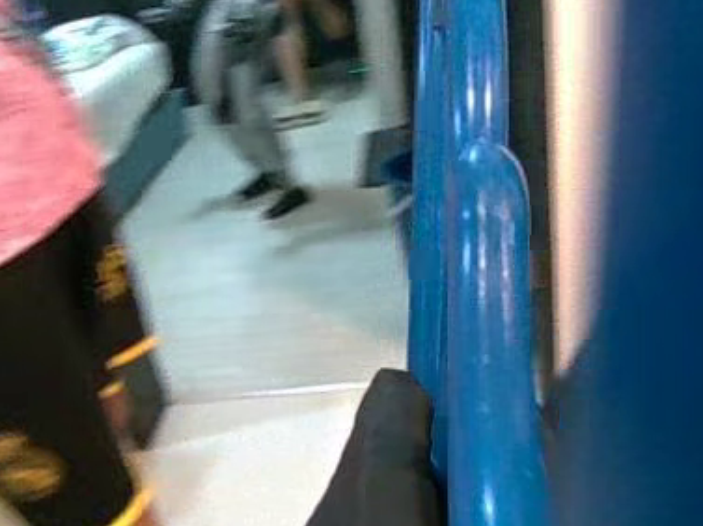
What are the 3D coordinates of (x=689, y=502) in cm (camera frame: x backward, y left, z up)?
(-7.9, -3.6, -2.6)

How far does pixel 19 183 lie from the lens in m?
0.62

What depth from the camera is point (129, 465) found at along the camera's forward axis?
75.9cm

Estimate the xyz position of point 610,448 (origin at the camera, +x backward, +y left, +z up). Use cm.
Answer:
(-8.6, -3.0, -2.2)

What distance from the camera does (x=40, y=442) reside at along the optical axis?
2.184 feet

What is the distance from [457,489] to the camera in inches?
2.59

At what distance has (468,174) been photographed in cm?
8.0

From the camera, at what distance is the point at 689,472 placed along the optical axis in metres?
0.08

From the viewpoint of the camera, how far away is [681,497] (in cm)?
8.0

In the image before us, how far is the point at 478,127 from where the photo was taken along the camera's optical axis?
8.6 centimetres

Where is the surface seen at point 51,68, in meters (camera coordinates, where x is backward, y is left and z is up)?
(-0.659, 0.257, 0.166)

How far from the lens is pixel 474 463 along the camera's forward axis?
0.215ft
